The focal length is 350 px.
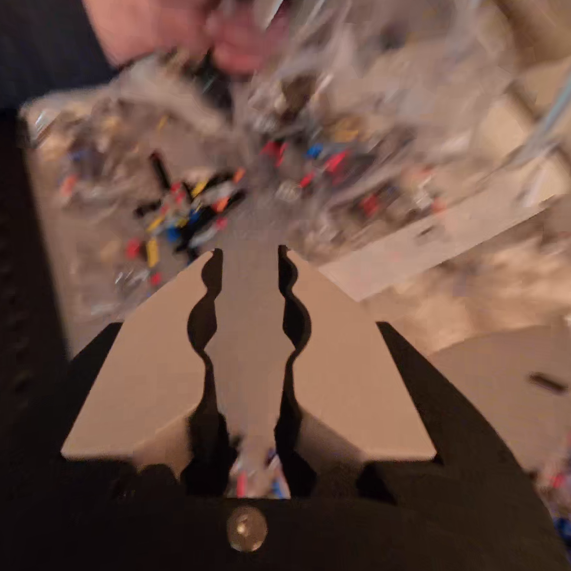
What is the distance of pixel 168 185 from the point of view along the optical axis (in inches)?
10.94

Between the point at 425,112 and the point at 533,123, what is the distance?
10.07 inches

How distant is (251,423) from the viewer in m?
0.26

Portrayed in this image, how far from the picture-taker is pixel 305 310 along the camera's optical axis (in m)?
0.10

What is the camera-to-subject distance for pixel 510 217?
1.080 ft

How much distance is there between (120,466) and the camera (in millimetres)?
58

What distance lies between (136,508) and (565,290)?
0.37 metres

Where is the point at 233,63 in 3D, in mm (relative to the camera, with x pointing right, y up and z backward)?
(-42, 168, -263)

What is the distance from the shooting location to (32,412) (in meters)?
0.06

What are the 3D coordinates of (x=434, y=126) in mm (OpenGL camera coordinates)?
(141, 154, -358)

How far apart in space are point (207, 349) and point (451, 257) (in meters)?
0.23

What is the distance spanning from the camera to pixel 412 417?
72mm

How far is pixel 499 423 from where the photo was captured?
0.947ft

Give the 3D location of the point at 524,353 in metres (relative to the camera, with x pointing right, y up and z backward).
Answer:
(0.194, -0.057, -0.313)

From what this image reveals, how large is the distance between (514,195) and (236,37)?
0.898ft

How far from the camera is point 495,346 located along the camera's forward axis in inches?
12.24

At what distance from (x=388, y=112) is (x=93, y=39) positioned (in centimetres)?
23.3
